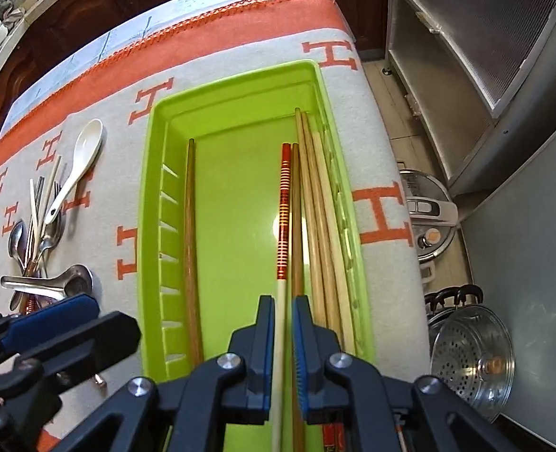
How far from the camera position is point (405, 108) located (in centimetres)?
88.6

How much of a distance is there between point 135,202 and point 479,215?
2.289ft

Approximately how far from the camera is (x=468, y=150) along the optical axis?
1.834 ft

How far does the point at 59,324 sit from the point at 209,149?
6.30 inches

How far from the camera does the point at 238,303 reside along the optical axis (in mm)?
176

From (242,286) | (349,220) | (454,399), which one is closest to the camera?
(454,399)

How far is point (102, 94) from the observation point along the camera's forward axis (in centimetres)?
27.9

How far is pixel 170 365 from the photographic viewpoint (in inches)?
5.75

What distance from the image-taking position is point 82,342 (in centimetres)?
8.0

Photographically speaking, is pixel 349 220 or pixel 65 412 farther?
pixel 65 412

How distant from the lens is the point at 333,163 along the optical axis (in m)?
0.156

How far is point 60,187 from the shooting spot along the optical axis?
250 mm

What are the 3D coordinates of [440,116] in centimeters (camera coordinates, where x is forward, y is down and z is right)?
(65.6, -29.8, 43.8)

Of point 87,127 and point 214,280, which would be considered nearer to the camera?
point 214,280

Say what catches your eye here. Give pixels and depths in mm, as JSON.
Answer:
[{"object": "steamer lid", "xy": [471, 357], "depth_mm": 502}, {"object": "white ceramic spoon", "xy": [79, 158], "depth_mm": 244}, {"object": "brown chopstick", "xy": [191, 234], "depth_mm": 193}, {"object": "lime-green tray", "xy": [243, 210], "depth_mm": 193}, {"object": "steel soup spoon", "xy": [68, 279], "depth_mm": 210}, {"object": "cooker", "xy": [433, 224], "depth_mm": 637}]

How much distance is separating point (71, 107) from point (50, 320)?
1.052ft

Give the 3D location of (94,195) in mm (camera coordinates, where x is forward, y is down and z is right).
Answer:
(233, -29, -173)

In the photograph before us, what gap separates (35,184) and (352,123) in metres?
0.369
